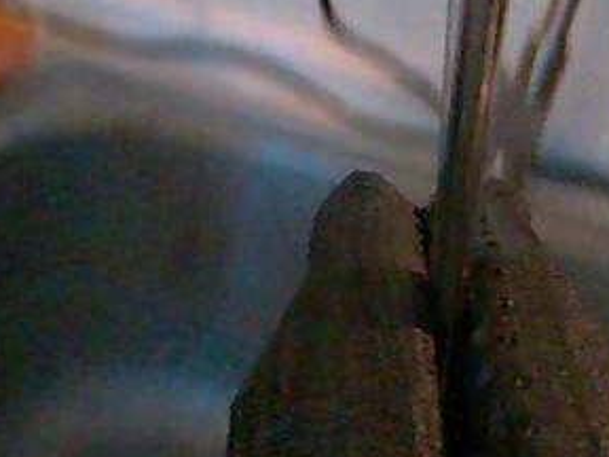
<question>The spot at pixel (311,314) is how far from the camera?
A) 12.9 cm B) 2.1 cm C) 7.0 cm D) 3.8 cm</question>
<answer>C</answer>
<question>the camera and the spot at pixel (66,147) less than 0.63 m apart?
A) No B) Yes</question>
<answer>B</answer>
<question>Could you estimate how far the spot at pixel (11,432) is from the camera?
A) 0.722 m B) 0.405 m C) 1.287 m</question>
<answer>B</answer>
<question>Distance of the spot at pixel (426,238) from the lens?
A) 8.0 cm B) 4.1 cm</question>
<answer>A</answer>
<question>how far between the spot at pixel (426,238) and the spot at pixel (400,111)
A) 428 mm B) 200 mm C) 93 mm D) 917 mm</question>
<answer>A</answer>
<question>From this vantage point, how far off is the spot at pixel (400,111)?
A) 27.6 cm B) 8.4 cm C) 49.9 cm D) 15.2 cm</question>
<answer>C</answer>
